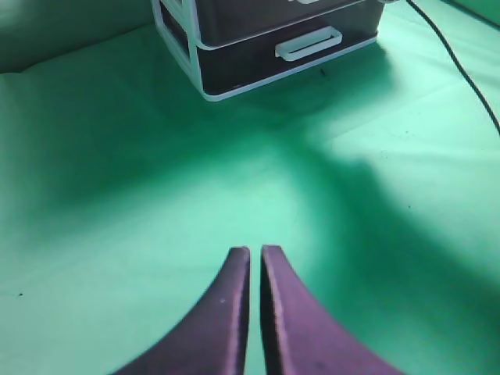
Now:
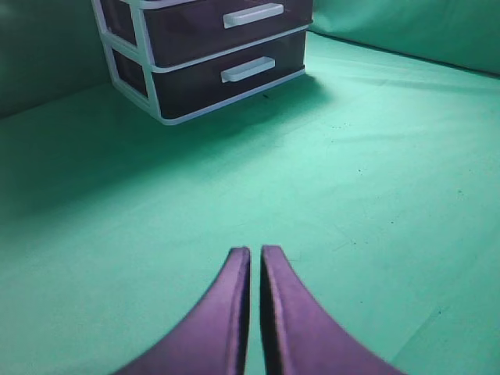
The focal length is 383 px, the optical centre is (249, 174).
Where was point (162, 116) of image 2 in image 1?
[205, 91]
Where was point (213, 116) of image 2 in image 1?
[260, 96]
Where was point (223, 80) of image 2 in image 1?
[277, 55]
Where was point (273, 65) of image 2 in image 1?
[338, 41]
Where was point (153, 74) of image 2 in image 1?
[197, 48]
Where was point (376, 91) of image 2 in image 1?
[454, 86]
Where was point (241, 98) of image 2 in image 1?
[294, 73]
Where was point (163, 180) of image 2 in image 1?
[196, 180]
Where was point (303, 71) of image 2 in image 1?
[374, 39]
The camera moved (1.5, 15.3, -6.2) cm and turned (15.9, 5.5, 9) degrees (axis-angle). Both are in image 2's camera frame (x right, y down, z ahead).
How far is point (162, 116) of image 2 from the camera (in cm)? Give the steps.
In image 1: (205, 91)
Lens distortion: small
Corrected for the turn = (205, 91) rotated by (-15.9, -5.5, -9) degrees = (164, 209)
Disparity in y = 209 - 116 = 93 px
Pixels from centre = 209 - 174 = 35 px
Depth = (focal length × move down - pixels from centre × move ahead) / disparity = (383 × 15.3 - 35 × (-6.2)) / 93 = (5859.9 - (-217)) / 93 = 6076.9 / 93 = 65.3 cm
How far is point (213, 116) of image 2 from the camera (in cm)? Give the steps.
In image 1: (260, 96)
Lens distortion: small
Corrected for the turn = (260, 96) rotated by (-15.9, -5.5, -9) degrees = (219, 205)
Disparity in y = 205 - 116 = 89 px
Pixels from centre = 205 - 174 = 31 px
Depth = (focal length × move down - pixels from centre × move ahead) / disparity = (383 × 15.3 - 31 × (-6.2)) / 89 = (5859.9 - (-192.2)) / 89 = 6052.1 / 89 = 68.0 cm
